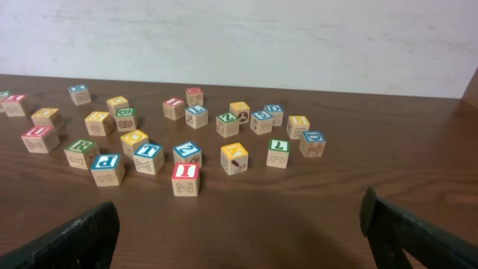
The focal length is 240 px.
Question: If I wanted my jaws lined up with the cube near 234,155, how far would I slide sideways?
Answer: 0.4 centimeters to the left.

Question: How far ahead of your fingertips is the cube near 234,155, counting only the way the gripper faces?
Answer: 21.5 centimeters.

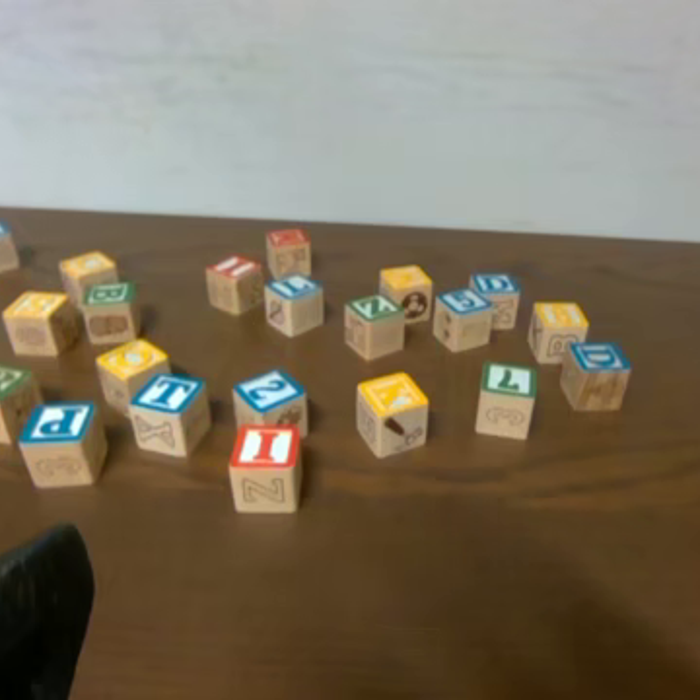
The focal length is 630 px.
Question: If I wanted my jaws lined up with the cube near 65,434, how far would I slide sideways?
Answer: 16.1 centimeters to the left.

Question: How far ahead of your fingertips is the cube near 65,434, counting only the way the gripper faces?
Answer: 18.3 centimeters.

